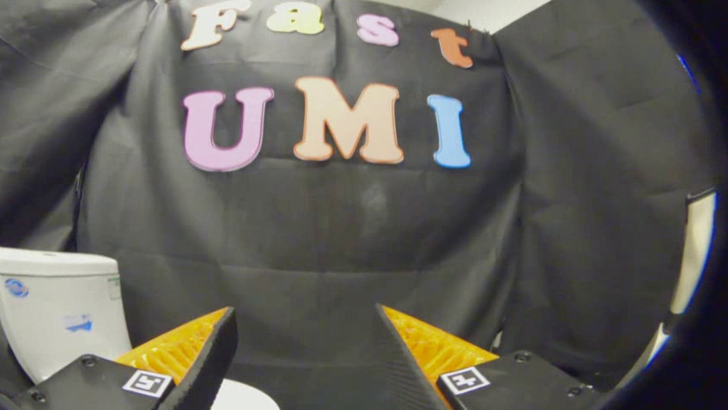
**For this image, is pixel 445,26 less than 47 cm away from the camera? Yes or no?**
No

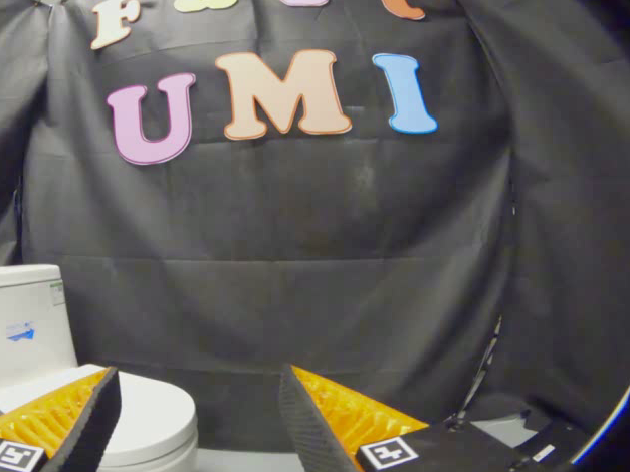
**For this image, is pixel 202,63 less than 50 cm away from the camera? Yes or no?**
No

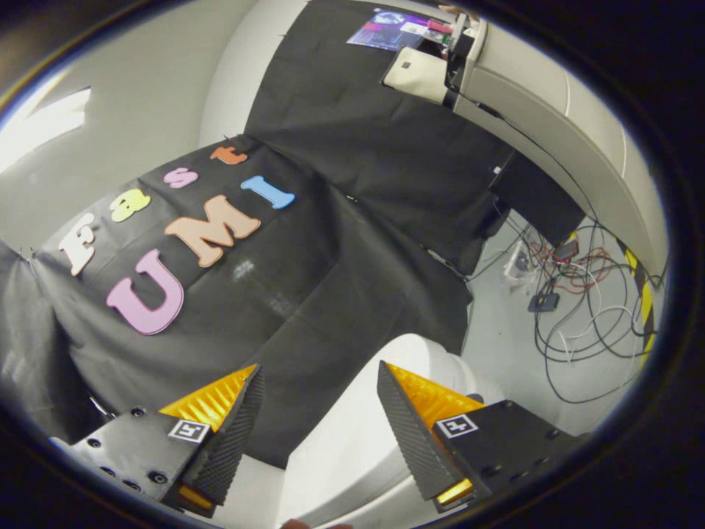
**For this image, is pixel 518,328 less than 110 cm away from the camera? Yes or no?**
Yes

